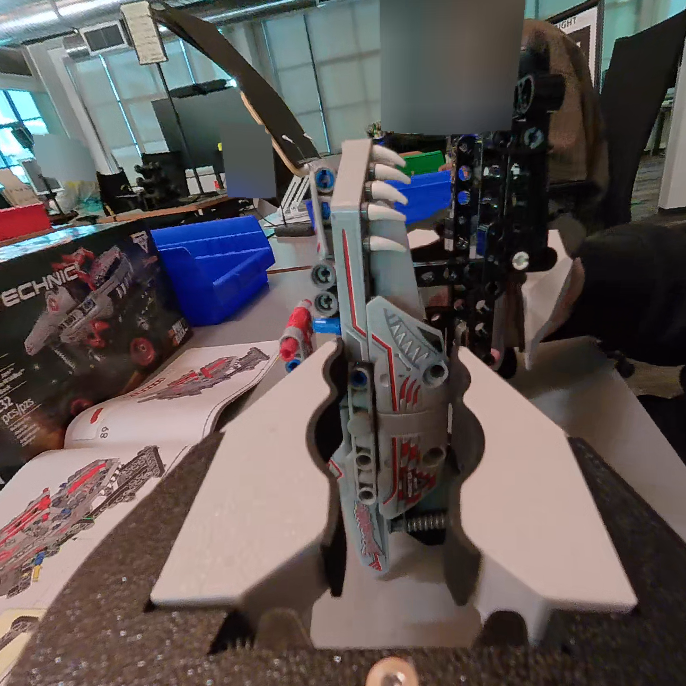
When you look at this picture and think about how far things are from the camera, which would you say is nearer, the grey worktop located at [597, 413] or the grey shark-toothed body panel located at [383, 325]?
The grey shark-toothed body panel.
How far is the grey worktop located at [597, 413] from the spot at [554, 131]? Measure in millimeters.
980 millimeters.
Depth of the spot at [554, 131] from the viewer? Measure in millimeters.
1013 millimeters.
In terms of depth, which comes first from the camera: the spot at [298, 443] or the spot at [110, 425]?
The spot at [298, 443].
